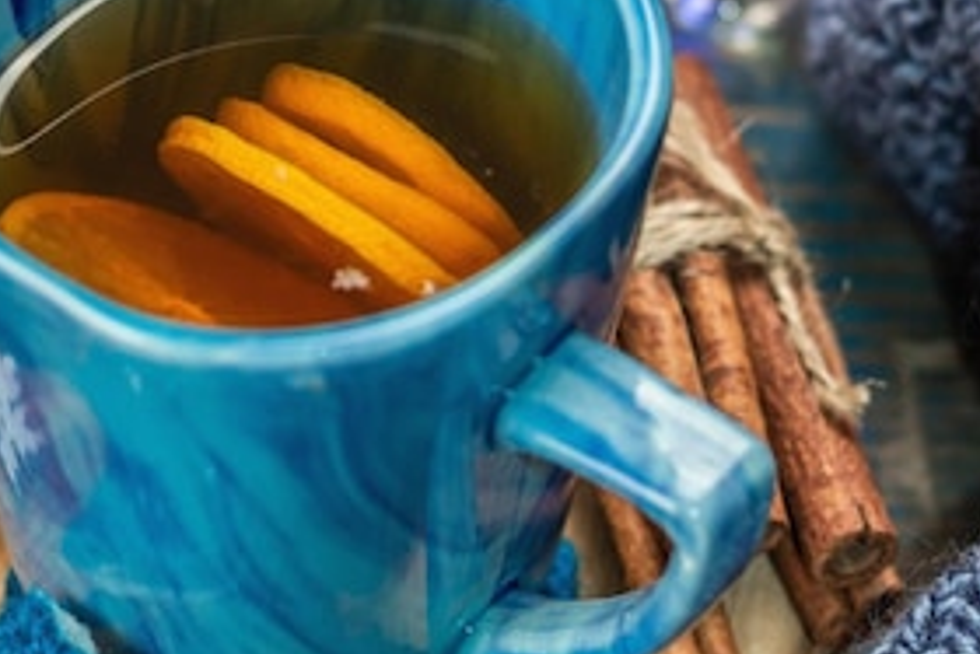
I'd like the distance from the camera to the blue ceramic mug at x=313, y=438. Answer in a sentence.
The camera is 42.7 cm from the blue ceramic mug at x=313, y=438.
Please report the distance between the lens and the cinnamon stick at x=789, y=393. Answer in a sentence.
The camera is 52.0 cm from the cinnamon stick at x=789, y=393.
Pixel x=281, y=183 is how far from the camera? Tell me briefly.
Maybe 46.3 cm.
Report the depth value at pixel x=96, y=89. Tell me briefly.
Looks like 47.9 cm.
Estimate the real-world distance between the cinnamon stick at x=789, y=393 and the blue ceramic mug at x=313, y=438. Tell me briefly.
Around 11.2 cm.
What's the camera depth reading for pixel x=715, y=306? Answer in a sentence.
It's about 52.7 cm away.
What is the true 3D distance from pixel x=281, y=183 to pixel x=715, y=306? Tell me briefly.
Approximately 8.8 cm.
